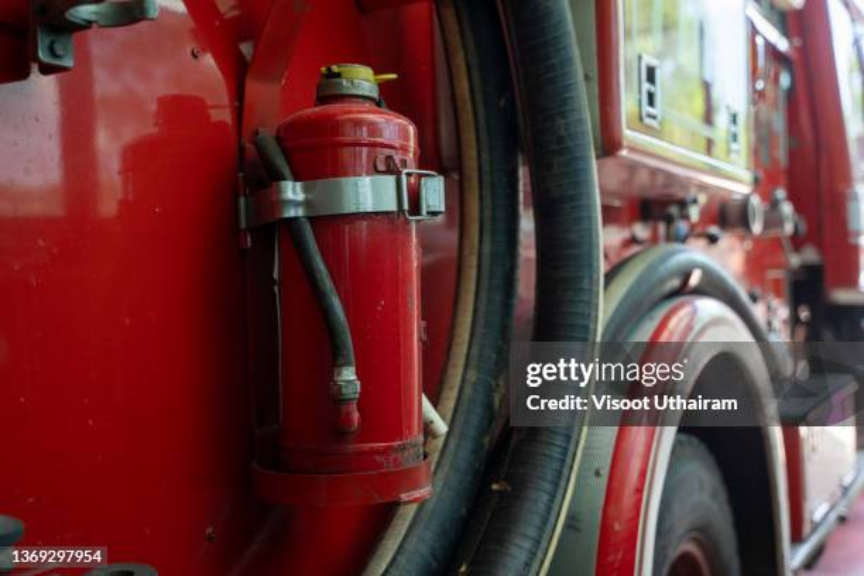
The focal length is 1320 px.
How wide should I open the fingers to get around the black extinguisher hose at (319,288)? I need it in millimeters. Looks like 21 mm.
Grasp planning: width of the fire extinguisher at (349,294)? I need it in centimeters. That'd be about 16.1 cm.
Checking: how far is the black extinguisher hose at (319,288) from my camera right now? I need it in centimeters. It's 152.2 cm away.
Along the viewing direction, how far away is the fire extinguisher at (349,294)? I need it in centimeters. Depth: 154.9 cm.
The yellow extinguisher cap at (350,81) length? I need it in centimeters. It's 9.6 cm long.
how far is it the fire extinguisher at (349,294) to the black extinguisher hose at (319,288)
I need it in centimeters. I get 4.3 cm.
